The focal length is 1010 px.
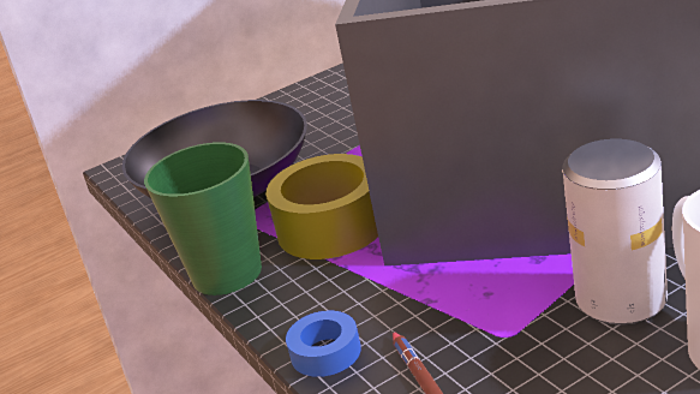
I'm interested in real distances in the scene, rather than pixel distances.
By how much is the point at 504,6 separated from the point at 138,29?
651mm

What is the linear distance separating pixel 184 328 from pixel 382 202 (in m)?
0.695

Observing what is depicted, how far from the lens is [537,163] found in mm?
788

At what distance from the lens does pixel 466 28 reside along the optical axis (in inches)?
29.06

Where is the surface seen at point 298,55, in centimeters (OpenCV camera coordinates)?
(-7.1, -19.4, 138.8)

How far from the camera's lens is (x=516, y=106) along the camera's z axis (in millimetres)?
765

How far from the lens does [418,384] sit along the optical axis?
28.61 inches

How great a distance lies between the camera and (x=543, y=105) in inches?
29.97

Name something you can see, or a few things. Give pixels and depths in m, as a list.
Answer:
- pen [434,393]: 0.701 m
- can [616,230]: 0.696 m

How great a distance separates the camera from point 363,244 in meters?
0.890

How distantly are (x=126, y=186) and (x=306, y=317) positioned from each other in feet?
1.220

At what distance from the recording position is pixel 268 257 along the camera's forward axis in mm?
907

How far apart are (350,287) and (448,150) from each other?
144 mm

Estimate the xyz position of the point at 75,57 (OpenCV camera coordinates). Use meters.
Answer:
(-0.334, -0.170, 1.223)

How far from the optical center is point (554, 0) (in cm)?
71.7
